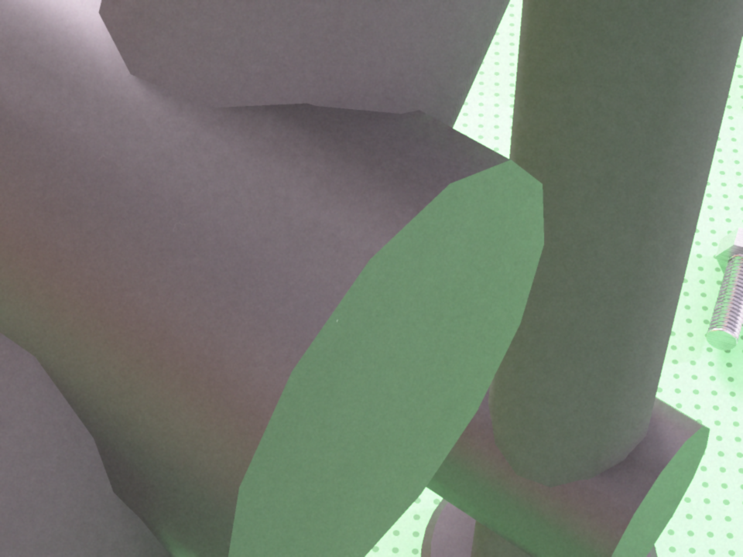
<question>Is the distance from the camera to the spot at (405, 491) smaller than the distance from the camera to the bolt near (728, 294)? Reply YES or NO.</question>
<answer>YES</answer>
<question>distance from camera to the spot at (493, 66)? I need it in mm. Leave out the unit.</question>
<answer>903</answer>
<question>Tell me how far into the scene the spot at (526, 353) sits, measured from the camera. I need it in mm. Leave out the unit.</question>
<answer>502</answer>
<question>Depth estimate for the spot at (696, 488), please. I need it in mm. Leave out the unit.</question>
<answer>715</answer>
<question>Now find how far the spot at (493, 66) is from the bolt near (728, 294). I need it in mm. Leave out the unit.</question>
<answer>218</answer>
